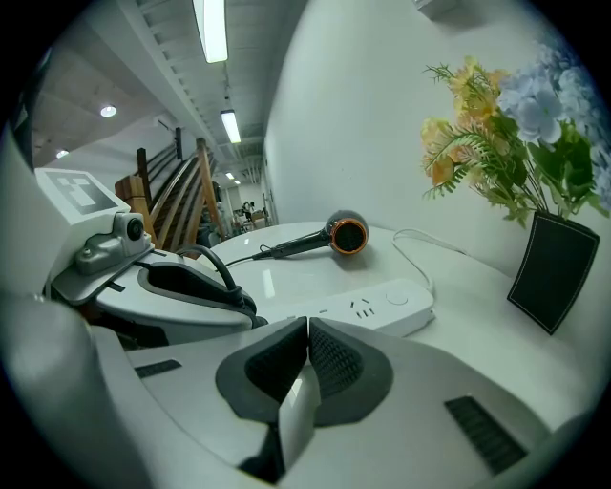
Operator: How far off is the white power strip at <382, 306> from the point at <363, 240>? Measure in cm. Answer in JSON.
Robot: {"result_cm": 12.0}
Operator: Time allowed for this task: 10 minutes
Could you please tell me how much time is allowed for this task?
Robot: 10 minutes
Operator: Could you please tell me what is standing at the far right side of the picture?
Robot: Artificial-looking flowers in a dark pot
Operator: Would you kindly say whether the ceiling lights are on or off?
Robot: They are on
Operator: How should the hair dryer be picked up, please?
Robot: Gently by its handle, minding the cord
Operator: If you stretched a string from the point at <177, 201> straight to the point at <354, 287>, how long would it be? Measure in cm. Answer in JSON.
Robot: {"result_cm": 244.3}
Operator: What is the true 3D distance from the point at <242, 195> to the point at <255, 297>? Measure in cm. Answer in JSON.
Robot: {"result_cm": 470.4}
